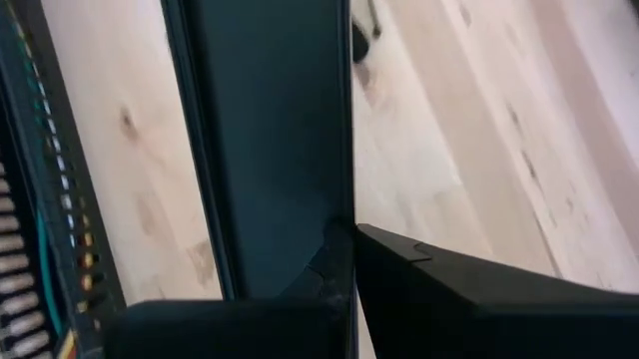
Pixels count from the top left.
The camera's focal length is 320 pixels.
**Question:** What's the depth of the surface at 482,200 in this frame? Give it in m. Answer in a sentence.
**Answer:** Along the camera's viewing axis, the surface at 482,200 is 0.248 m out.

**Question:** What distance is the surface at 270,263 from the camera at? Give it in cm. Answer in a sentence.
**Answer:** In camera coordinates, the surface at 270,263 has a depth of 11.8 cm.

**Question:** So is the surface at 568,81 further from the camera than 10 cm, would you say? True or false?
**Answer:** True.

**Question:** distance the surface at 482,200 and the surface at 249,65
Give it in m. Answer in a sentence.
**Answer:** The Euclidean distance from the surface at 482,200 to the surface at 249,65 measures 0.217 m.

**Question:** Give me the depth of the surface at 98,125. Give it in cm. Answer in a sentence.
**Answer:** The distance between the lens and the surface at 98,125 is 25.4 cm.

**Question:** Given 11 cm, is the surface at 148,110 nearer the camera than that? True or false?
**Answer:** False.

